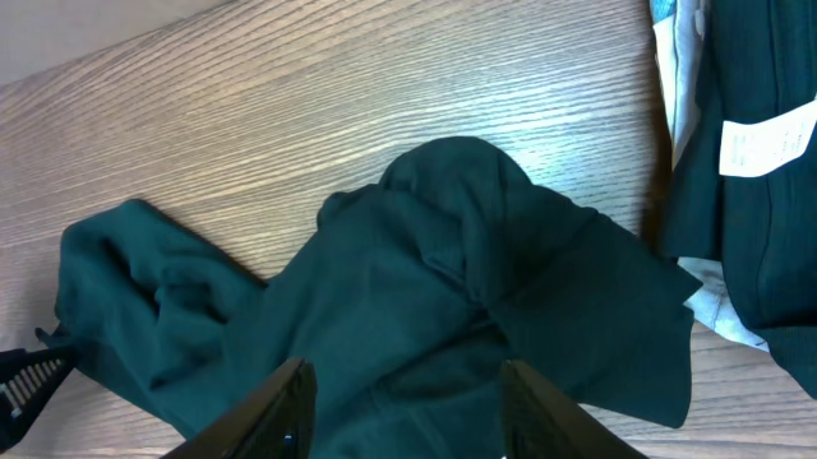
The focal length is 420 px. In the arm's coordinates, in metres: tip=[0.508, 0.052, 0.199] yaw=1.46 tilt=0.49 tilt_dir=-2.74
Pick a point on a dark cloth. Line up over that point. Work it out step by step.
Dark cloth: at (455, 274)
Going straight down, the gripper lands at: (474, 281)
Offset right in the image ≈ -0.012 m
Offset up in the image ≈ 0.004 m
Image right, in the arm's axes = (cos(yaw), sin(yaw)) = (cos(1.46), sin(1.46)) = (0.111, 0.994)
Image up, in the arm's axes = (-sin(yaw), cos(yaw)) = (-0.994, 0.111)
Move = offset right × image right + offset up × image up = -0.012 × (0.111, 0.994) + 0.004 × (-0.994, 0.111) = (-0.005, -0.011) m
New position = tip + move = (0.508, 0.052) + (-0.005, -0.011) = (0.503, 0.041) m
Distance to move = √((-0.005)² + (-0.011)²) = 0.012 m
Lined up before the move (within 0.02 m)? 0.012 < 0.02, so yes
